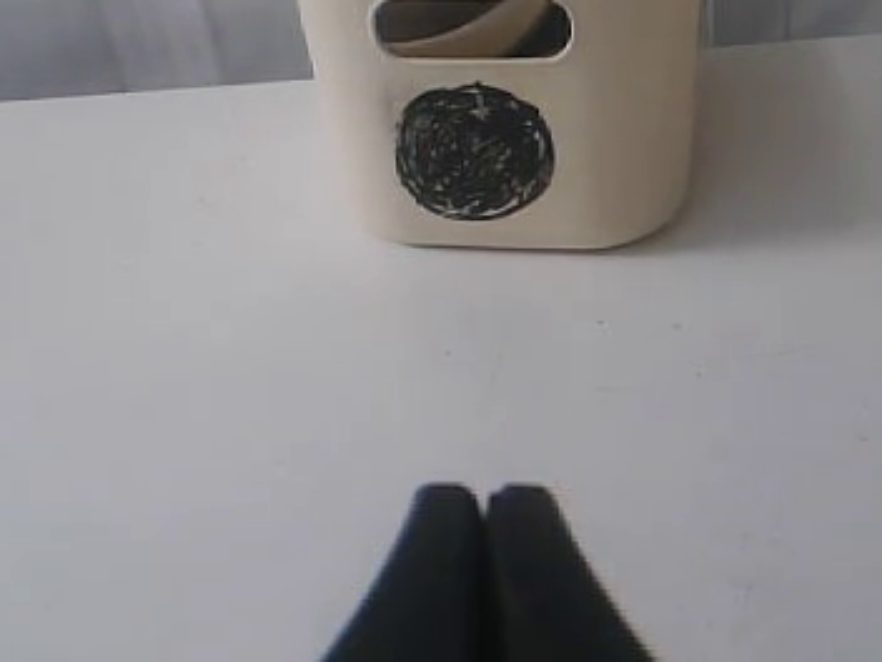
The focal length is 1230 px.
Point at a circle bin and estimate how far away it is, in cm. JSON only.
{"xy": [557, 151], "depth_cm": 49.3}
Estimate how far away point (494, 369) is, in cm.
46.0
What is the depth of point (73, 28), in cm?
79.1
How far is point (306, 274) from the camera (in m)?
0.533
